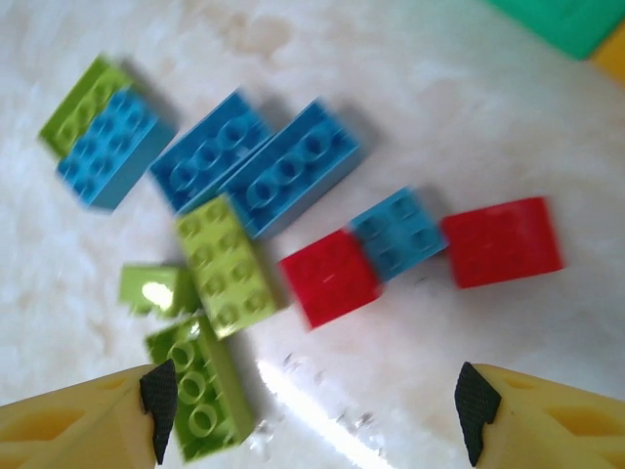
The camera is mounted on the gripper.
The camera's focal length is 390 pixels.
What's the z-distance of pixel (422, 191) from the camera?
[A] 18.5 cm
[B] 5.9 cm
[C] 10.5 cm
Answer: A
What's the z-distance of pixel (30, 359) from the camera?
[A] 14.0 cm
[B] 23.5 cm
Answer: B
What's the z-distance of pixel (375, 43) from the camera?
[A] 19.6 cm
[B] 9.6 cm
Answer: A
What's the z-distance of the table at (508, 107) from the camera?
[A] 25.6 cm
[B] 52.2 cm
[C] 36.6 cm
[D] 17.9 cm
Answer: D
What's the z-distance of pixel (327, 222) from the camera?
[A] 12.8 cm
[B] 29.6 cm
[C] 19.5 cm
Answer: C
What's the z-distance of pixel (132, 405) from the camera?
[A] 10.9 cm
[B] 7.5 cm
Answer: B
